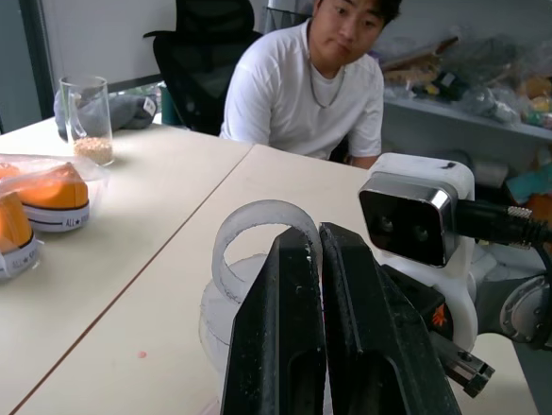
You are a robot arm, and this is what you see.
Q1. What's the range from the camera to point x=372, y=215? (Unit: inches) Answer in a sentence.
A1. I'd say 7.2 in.

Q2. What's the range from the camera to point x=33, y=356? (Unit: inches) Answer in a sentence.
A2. I'd say 11.3 in.

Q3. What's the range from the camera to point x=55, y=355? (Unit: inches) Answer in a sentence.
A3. I'd say 11.4 in.

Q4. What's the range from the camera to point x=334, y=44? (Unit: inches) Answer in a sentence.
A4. I'd say 33.3 in.

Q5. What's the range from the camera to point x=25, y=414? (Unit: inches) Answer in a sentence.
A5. I'd say 9.8 in.

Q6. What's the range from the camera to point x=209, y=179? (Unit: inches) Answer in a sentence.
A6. I'd say 22.8 in.

